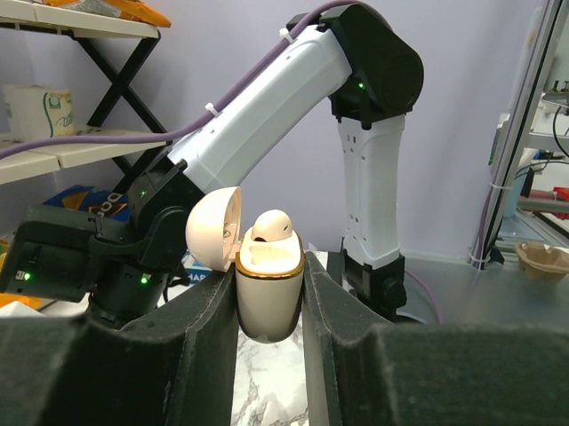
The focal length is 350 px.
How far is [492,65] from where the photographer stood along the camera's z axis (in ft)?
2.142

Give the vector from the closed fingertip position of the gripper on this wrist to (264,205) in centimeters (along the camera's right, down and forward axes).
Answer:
(-4.7, -4.7, 68.3)

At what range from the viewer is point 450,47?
0.655 meters

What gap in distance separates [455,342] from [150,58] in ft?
2.829

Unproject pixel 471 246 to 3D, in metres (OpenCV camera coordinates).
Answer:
(0.414, 0.065, 0.776)

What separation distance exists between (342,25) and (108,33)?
0.476 metres

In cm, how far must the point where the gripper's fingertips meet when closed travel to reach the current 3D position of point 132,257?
19.3

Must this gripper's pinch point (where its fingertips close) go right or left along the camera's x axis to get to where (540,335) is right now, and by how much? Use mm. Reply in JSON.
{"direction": "right", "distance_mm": 33}

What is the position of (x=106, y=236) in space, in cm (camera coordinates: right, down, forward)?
(-15.1, 1.6, 28.9)

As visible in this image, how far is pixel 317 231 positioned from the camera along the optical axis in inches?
32.93

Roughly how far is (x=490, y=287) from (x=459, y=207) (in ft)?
0.593

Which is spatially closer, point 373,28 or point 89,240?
point 89,240

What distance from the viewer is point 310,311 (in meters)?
0.086

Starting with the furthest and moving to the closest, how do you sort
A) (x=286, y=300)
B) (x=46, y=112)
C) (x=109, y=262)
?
1. (x=46, y=112)
2. (x=109, y=262)
3. (x=286, y=300)

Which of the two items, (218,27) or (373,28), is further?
(218,27)

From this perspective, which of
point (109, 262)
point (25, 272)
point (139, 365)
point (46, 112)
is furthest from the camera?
point (46, 112)

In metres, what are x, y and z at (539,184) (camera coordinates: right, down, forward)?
(0.879, -0.115, 1.199)

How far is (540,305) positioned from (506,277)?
95 millimetres

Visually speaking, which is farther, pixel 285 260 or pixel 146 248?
pixel 146 248

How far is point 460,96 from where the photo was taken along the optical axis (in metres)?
0.681

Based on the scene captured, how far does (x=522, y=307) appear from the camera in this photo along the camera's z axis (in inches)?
24.93

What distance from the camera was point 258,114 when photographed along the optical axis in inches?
12.00

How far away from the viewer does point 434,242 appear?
0.798 meters

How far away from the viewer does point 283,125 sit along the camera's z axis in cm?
32.0

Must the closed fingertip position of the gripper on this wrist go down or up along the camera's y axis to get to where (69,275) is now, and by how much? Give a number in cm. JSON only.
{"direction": "down", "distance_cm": 2.8}

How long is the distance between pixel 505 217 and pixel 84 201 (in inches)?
43.22

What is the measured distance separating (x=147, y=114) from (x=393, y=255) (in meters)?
0.594
